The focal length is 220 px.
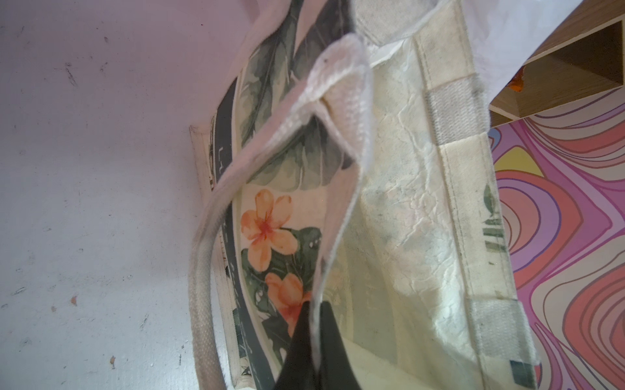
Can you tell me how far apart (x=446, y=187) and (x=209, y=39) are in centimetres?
33.6

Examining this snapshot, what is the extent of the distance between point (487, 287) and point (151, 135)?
35.2cm

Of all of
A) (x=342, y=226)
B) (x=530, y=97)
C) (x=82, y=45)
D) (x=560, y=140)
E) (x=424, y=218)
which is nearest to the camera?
(x=342, y=226)

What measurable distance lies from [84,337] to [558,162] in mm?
888

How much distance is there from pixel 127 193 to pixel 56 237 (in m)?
0.060

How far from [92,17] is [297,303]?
341 mm

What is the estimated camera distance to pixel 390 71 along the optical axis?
167mm

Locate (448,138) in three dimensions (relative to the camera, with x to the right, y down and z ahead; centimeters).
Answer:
(10.4, -3.9, 17.1)

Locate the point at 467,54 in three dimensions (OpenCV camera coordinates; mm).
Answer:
(102, -85, 145)

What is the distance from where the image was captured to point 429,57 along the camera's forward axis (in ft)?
0.507

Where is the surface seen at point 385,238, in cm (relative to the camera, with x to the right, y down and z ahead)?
(6.8, 4.1, 20.7)

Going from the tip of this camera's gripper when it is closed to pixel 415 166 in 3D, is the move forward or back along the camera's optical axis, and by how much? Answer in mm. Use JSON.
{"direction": "forward", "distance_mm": 96}

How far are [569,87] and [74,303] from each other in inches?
32.63

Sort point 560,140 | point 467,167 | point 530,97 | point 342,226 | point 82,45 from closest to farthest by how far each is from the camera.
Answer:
point 342,226
point 467,167
point 82,45
point 530,97
point 560,140

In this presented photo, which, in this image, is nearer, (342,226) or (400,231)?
(342,226)

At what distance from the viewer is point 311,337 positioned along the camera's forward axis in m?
0.072

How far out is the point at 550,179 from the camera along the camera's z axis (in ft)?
1.777

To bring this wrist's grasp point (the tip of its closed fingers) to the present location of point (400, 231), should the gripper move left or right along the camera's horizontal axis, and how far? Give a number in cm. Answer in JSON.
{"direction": "right", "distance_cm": 8.0}

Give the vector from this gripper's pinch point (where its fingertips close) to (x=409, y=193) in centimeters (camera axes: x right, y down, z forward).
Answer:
(8.6, -5.0, 10.3)

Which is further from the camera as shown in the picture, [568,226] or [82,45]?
[568,226]

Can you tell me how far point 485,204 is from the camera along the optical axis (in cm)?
16.9

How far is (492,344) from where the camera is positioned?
0.171 m

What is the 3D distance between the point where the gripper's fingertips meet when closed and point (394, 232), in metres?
0.134

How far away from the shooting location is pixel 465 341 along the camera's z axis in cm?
18.0

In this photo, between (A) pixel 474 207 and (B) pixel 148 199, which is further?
(B) pixel 148 199

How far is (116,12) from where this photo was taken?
241 millimetres

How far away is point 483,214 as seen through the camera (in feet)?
0.561
